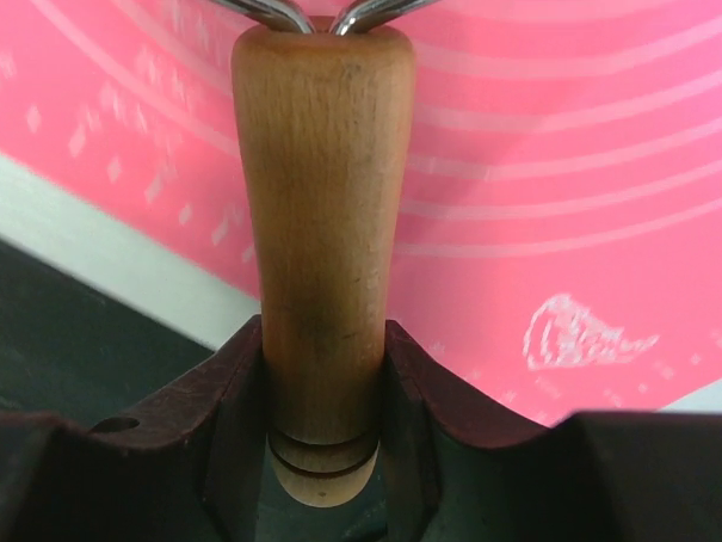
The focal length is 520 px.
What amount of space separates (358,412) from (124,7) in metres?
0.10

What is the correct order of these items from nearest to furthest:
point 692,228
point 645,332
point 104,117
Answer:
point 104,117 → point 692,228 → point 645,332

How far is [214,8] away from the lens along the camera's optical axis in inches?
3.84

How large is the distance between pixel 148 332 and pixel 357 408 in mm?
71

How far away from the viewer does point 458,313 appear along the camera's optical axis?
0.16 metres

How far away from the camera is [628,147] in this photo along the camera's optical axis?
12.5cm

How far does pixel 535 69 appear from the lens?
0.11 m

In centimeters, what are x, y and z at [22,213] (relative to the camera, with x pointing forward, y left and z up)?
(12.2, 8.4, 1.4)

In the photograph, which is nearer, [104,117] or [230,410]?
[230,410]

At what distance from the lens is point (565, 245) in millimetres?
142

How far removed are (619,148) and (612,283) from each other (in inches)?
1.76

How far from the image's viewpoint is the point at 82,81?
10.4 cm

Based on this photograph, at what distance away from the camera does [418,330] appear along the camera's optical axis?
0.16 m

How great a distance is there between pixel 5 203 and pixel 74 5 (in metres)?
0.05

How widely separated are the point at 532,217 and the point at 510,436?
80mm

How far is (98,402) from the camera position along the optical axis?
0.17 metres

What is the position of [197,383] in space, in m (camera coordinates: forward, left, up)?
(0.092, 0.029, -0.020)

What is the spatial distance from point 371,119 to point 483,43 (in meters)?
0.04

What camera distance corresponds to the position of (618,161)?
0.13m

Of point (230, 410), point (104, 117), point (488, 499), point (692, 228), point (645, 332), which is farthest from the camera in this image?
point (645, 332)

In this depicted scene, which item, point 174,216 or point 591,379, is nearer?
point 174,216

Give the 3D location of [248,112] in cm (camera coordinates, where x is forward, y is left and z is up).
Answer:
(8.7, 1.9, 2.7)

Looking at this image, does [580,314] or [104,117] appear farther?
[580,314]
